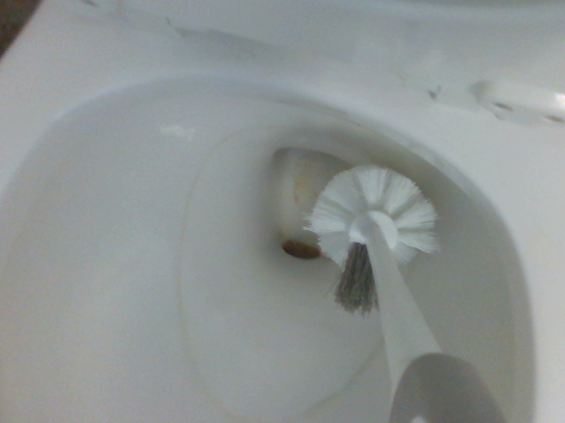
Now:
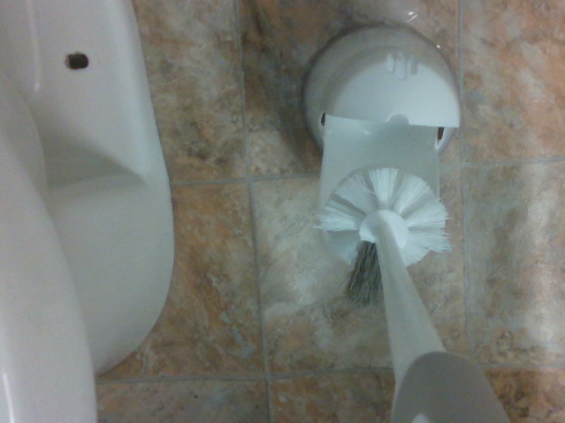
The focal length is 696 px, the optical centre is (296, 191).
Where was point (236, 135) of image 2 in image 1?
hidden
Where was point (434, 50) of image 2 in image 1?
out of view
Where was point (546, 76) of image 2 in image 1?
out of view
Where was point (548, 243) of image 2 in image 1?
out of view
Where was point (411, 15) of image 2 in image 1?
out of view
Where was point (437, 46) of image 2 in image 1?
out of view
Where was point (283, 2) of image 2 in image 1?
out of view
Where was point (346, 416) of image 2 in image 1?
out of view
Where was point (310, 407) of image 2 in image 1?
out of view
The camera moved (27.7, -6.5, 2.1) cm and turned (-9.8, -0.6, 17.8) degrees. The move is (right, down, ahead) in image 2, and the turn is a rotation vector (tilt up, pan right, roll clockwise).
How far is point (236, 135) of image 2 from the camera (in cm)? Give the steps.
In image 1: hidden, so can't triangulate
Depth: about 64.2 cm
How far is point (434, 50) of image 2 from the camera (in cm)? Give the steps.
In image 1: out of view, so can't triangulate
Depth: about 60.0 cm
